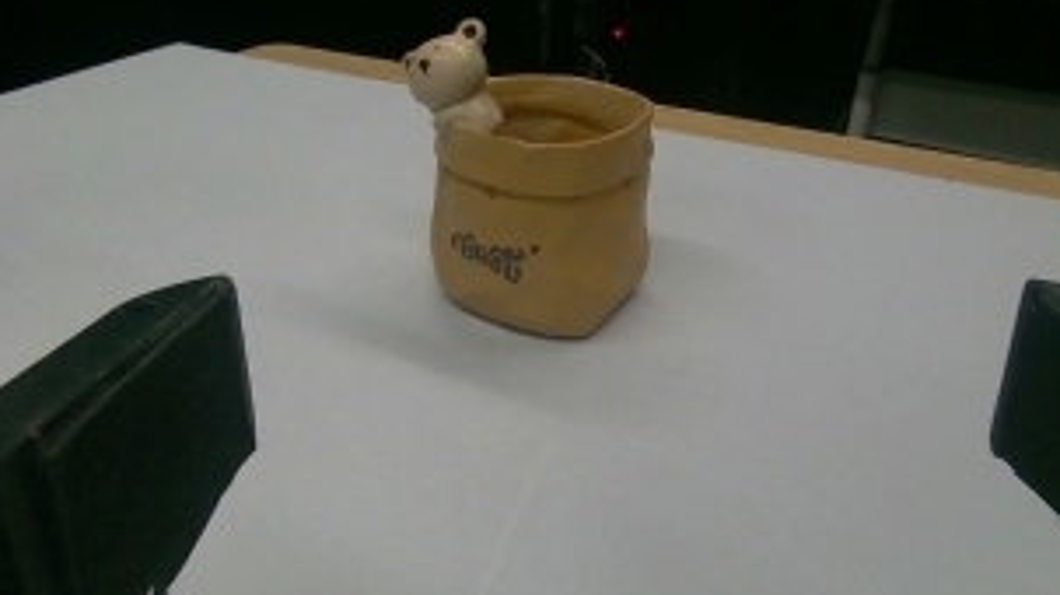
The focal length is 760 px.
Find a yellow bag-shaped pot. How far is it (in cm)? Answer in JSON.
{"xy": [540, 180], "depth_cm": 24.5}
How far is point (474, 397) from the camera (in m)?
0.256
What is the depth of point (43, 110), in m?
0.500
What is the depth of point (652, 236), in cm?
35.0
